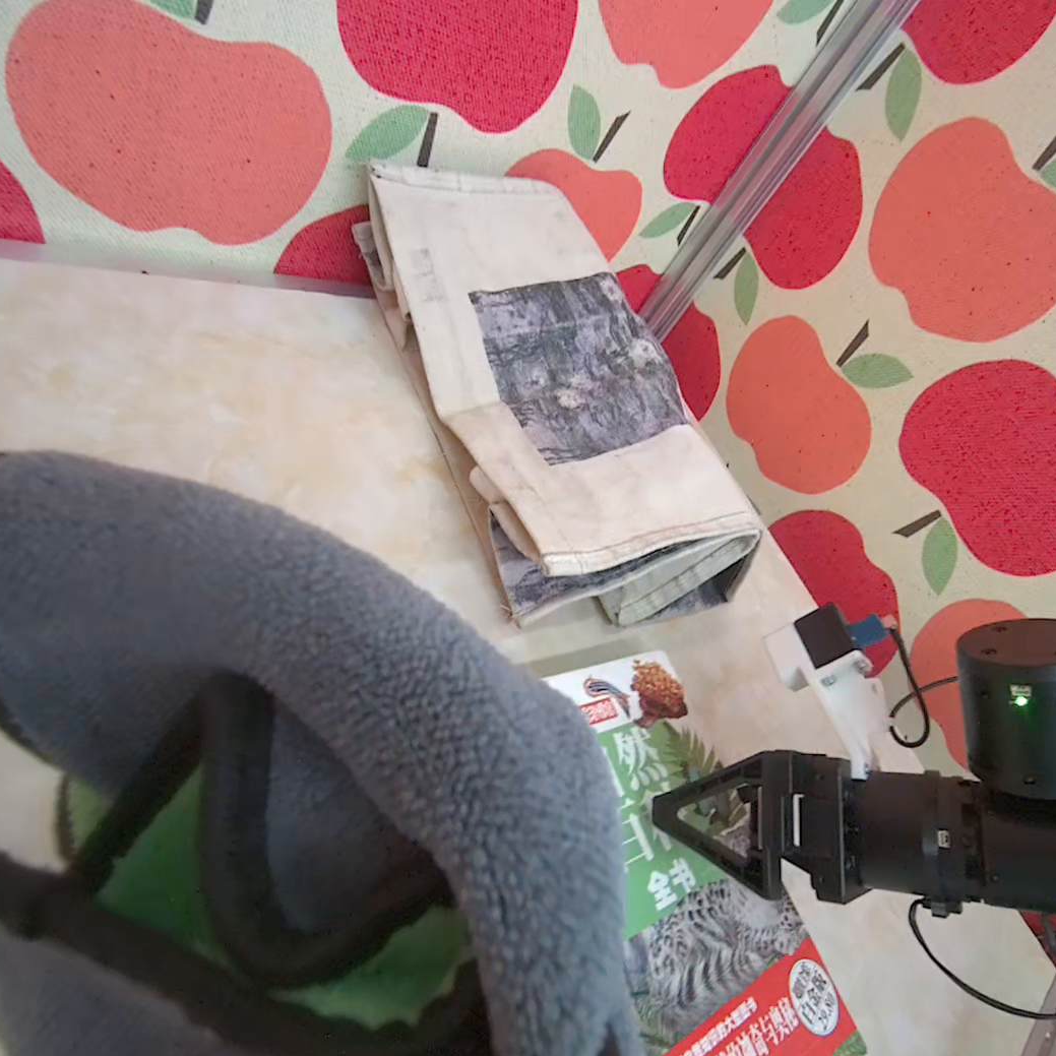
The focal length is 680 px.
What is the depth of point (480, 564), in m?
0.471
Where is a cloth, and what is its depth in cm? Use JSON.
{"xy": [621, 514], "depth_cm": 45.0}
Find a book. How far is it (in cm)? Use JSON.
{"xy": [750, 1035], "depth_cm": 39.2}
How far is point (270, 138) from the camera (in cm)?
46.6
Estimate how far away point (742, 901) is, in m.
0.435
